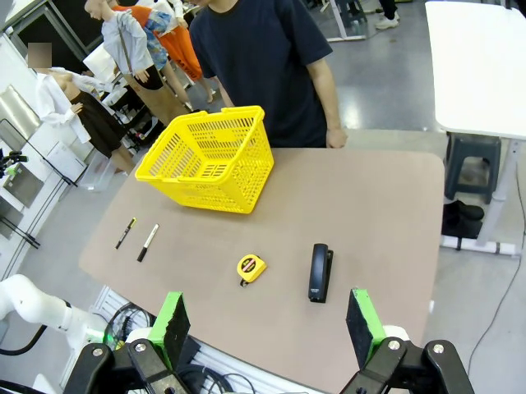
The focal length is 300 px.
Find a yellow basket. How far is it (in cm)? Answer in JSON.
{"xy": [210, 162], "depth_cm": 100.0}
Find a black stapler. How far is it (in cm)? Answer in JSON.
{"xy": [322, 256], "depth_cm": 58.7}
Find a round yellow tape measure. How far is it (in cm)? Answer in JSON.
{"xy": [251, 266], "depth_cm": 67.7}
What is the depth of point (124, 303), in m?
0.988
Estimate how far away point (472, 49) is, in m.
0.851
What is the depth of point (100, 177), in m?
3.146
